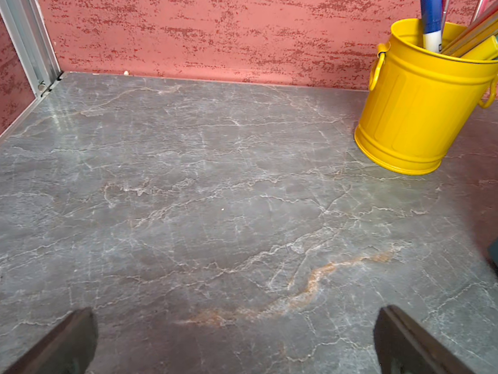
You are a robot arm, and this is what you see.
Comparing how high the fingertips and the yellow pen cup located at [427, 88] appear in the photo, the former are lower.
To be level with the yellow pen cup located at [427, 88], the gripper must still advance 7.2 in.
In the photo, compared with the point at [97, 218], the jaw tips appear lower.
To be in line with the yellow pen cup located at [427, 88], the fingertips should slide 6.5 in right.
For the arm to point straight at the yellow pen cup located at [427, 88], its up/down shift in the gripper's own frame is 0.9 in up.
